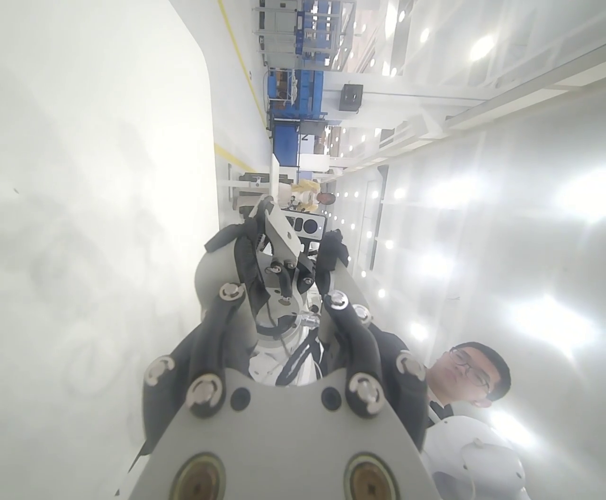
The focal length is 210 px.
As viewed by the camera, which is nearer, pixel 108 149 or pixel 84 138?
pixel 84 138

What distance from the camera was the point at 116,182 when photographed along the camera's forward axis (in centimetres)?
23.0

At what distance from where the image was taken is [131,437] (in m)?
0.26

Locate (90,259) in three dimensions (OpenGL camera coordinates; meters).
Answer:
(-0.192, -0.010, -0.202)

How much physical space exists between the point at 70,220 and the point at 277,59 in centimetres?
593.7

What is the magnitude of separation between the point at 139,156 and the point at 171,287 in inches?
7.71

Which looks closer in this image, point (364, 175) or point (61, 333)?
point (61, 333)

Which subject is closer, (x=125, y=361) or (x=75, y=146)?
(x=75, y=146)

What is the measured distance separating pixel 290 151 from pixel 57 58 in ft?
20.15

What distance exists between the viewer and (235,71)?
9.340ft

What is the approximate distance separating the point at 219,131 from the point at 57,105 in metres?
2.59

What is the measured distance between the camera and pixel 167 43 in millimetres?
309

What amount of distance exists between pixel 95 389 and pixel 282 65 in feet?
19.78

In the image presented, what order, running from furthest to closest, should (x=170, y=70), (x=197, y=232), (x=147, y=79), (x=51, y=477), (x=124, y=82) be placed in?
1. (x=197, y=232)
2. (x=170, y=70)
3. (x=147, y=79)
4. (x=124, y=82)
5. (x=51, y=477)

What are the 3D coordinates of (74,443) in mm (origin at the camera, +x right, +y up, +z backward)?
(-195, -175, -189)

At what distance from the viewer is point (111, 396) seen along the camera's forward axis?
22.8 centimetres

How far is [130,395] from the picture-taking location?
25.8cm

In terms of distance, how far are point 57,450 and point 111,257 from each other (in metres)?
0.17

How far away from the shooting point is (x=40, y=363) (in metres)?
0.16

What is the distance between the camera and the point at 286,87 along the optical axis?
504.9 centimetres

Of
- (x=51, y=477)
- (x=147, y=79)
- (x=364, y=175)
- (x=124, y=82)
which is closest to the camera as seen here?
(x=51, y=477)

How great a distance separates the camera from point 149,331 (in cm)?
29.0

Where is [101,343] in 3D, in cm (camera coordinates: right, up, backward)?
(-19.4, -9.7, -21.5)
